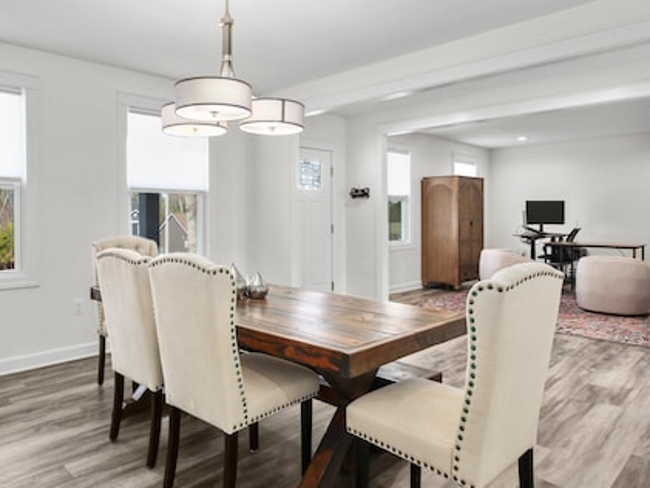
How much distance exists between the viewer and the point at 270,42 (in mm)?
3707

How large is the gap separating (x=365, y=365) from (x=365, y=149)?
4946 millimetres

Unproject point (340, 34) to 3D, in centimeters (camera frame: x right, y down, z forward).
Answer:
(11, -155, 356)

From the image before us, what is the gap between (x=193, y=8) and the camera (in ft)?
9.88

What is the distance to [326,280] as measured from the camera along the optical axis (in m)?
6.55

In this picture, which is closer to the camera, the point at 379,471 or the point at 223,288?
the point at 223,288

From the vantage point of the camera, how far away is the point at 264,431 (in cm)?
286

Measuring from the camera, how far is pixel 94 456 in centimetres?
248

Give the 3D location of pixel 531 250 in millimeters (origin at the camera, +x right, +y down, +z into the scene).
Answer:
(3570, 99, 8873)

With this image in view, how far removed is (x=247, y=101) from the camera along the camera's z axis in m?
2.31

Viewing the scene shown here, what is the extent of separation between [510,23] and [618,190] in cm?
644

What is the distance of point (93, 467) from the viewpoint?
237 centimetres

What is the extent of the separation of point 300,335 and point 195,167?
10.8 feet

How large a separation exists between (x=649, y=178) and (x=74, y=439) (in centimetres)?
895

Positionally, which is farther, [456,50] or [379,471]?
[456,50]

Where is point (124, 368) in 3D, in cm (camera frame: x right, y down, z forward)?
(-106, 65, 255)

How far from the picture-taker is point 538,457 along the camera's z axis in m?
2.63

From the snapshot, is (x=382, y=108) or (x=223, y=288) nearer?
(x=223, y=288)

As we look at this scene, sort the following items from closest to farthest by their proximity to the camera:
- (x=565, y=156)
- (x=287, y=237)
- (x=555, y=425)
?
(x=555, y=425)
(x=287, y=237)
(x=565, y=156)

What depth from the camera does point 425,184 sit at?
807 cm

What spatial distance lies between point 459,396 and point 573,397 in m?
1.93

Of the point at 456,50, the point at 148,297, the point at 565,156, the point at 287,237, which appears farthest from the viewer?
the point at 565,156

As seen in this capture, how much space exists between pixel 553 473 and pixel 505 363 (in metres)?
1.28
